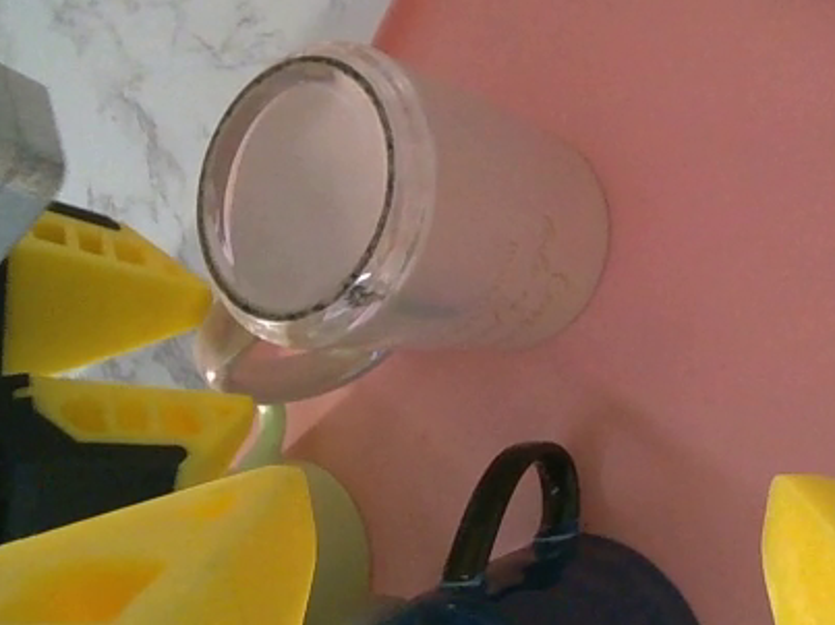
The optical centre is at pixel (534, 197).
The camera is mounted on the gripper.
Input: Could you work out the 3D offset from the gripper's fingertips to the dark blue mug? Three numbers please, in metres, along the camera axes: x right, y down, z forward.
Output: (0.010, 0.079, 0.133)
